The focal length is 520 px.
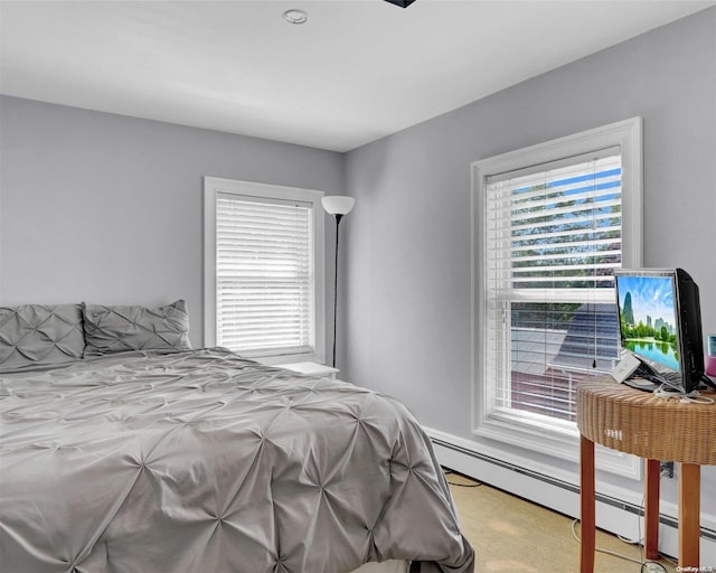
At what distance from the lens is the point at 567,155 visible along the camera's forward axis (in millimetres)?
2893

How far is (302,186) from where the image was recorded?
4508 mm

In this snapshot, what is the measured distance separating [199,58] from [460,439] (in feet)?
9.41

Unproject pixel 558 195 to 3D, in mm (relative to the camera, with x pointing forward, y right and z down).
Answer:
(2994, 1157, -525)

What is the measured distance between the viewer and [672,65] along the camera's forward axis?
244cm

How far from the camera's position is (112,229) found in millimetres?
3633

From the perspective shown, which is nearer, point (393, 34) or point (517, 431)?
point (393, 34)

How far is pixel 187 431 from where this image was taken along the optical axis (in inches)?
59.4

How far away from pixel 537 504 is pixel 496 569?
32.9 inches

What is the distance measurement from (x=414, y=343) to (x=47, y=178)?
2776mm

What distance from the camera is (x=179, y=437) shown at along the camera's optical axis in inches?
58.0

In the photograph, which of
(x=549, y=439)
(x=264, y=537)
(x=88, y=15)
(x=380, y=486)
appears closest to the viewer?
(x=264, y=537)

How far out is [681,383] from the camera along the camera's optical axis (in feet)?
6.14

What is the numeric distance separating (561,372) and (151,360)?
2327 mm

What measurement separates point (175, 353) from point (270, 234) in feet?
4.90

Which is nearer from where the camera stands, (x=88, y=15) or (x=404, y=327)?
(x=88, y=15)

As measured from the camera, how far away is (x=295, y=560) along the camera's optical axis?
148 cm

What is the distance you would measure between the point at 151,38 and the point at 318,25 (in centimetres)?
86

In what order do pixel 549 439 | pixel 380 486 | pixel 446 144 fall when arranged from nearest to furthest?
pixel 380 486
pixel 549 439
pixel 446 144

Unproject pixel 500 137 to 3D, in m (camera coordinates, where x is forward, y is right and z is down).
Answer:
(3.30, 0.91, -0.95)

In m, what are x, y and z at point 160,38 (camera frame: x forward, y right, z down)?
(2.62, -1.00, -1.25)

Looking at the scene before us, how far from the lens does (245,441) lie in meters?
1.52

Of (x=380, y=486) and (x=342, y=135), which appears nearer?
(x=380, y=486)
